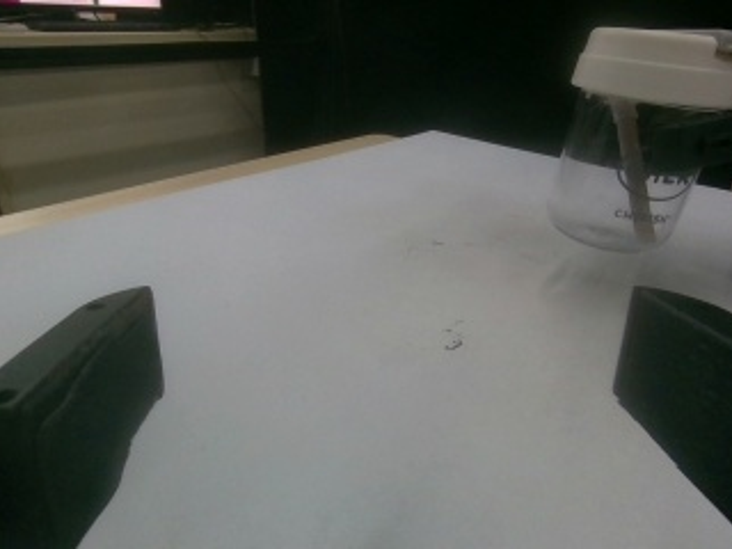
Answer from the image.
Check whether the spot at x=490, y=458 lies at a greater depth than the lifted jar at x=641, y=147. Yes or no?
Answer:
no
